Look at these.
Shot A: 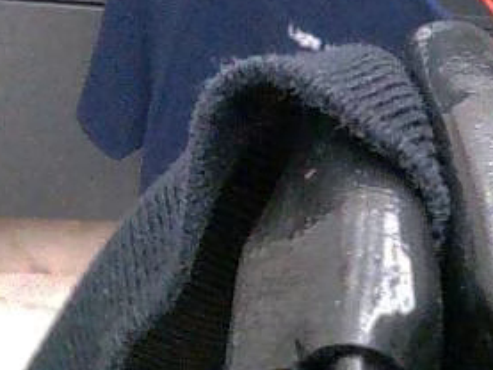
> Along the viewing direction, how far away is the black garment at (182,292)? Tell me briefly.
About 8.0 cm.
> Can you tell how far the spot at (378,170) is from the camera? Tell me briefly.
Estimated at 6.2 cm.
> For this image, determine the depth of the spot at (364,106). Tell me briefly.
Depth: 6.5 cm.
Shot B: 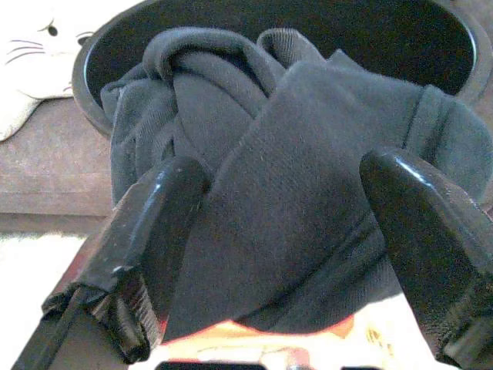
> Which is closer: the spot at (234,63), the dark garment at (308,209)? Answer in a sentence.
That would be the dark garment at (308,209).
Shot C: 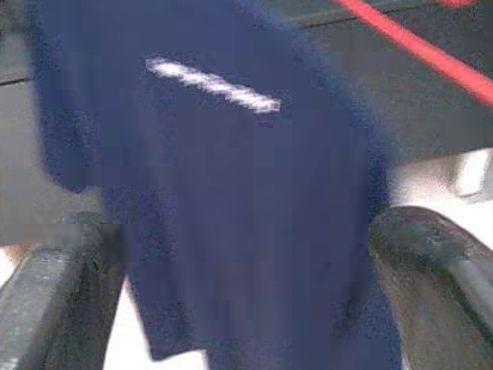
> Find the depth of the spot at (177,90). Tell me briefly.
37.8 cm.
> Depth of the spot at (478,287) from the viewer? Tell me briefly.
Around 7.0 cm.
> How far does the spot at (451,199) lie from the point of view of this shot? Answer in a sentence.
I'd estimate 122.2 cm.
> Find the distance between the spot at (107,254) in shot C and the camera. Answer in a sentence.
I'd estimate 8.6 cm.
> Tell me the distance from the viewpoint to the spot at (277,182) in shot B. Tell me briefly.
Around 10.7 cm.
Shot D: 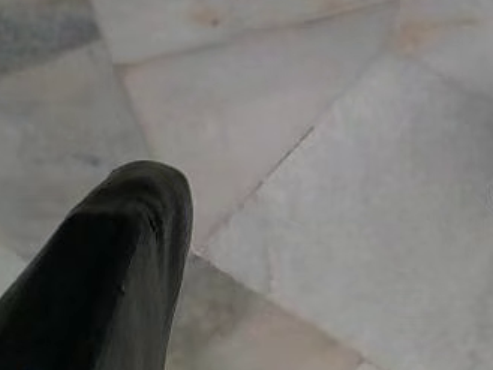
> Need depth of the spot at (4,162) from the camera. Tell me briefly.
Maybe 85.0 cm.
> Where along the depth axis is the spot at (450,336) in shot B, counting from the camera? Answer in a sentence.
I'd estimate 6.4 cm.
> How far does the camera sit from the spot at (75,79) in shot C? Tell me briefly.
About 44.2 cm.
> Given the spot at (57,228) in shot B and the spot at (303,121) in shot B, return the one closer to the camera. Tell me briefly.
the spot at (303,121) in shot B
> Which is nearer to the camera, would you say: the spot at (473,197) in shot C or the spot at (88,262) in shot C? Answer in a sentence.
Pretty sure it's the spot at (88,262) in shot C.
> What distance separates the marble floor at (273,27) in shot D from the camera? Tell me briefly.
Close to 67.0 cm.
